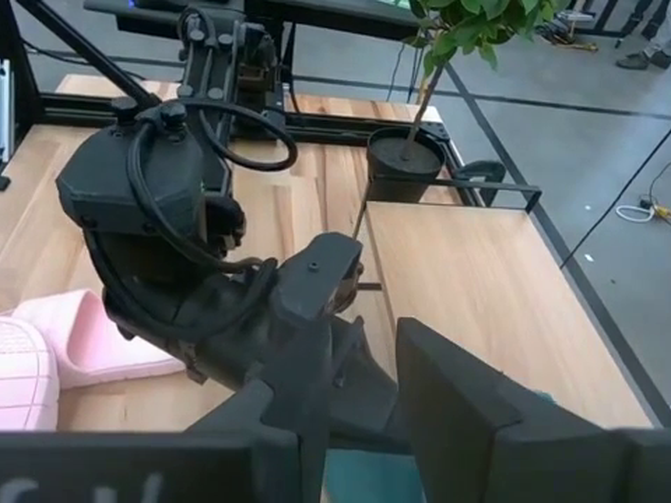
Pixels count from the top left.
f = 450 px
Please report the distance between the lens and the shelf at (496, 302). 42.8 cm.
Of pixel (431, 252) and pixel (396, 106), which sits deeper in the scene? Pixel (396, 106).
From this vantage point, how far off is pixel (526, 178)? 236.2 cm.
Straight-line distance, the shelf at (496, 302) to pixel (431, 252)? 8.0 cm.
what depth is pixel (80, 411) at 43.4 cm.
i need the depth for pixel (612, 330) 171.4 cm.
Is pixel (445, 186) at a shallower depth than pixel (654, 415)? (Y/N) Y.
Give an estimate of the distance between pixel (526, 178) and pixel (654, 415). 126.7 cm.
